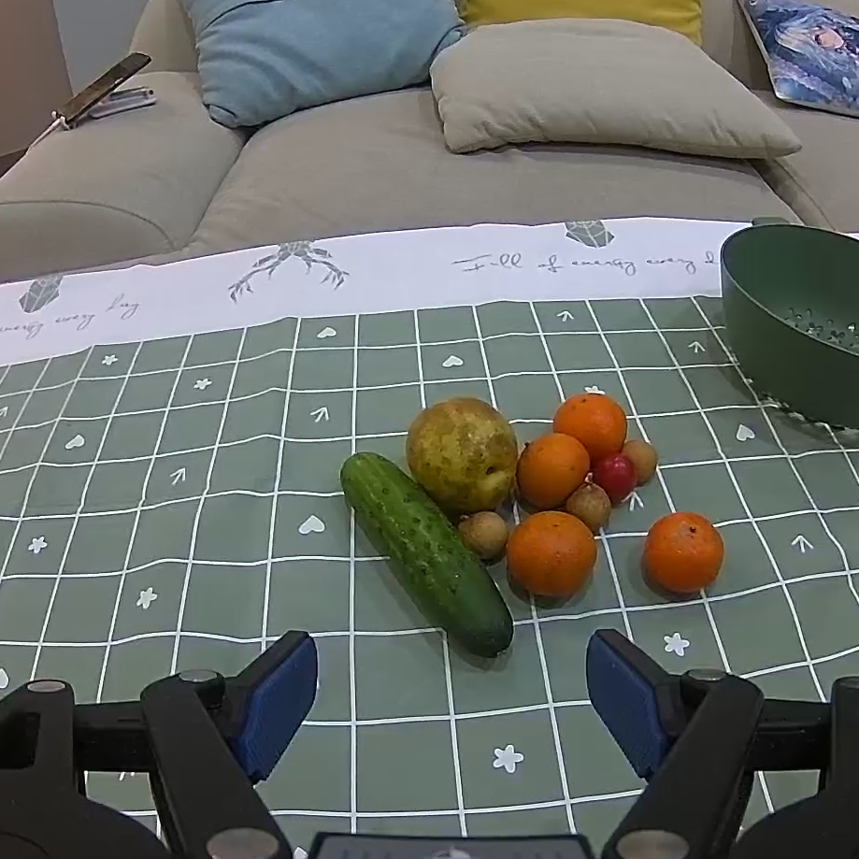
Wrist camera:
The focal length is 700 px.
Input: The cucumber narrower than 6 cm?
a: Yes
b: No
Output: a
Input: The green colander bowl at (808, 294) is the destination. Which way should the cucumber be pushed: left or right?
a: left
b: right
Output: b
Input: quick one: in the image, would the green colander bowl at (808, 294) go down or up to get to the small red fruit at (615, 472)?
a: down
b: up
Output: a
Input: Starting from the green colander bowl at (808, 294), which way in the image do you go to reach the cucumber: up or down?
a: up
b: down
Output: b
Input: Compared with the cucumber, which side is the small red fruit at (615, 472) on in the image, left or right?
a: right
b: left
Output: a
